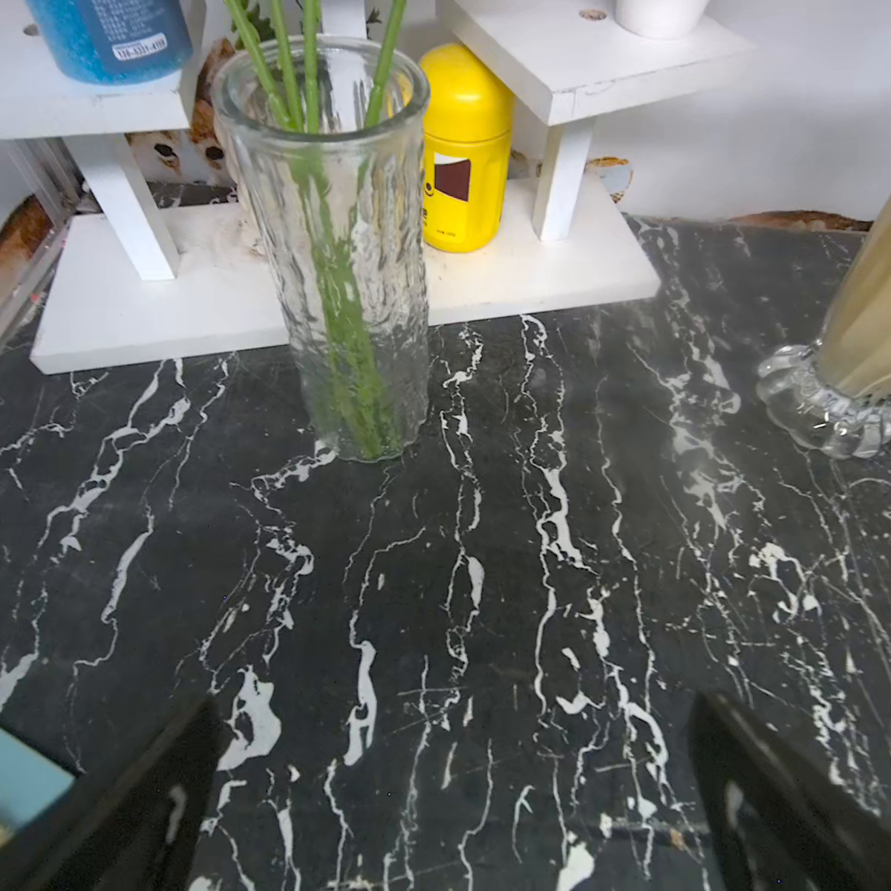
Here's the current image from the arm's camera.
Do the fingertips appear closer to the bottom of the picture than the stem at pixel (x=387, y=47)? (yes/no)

yes

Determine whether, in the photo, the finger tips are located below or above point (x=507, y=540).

below

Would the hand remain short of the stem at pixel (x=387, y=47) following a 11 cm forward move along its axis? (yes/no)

yes

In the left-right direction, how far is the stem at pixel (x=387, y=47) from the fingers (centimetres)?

left: 2.6 cm

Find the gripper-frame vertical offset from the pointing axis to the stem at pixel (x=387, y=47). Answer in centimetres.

up: 12.4 cm

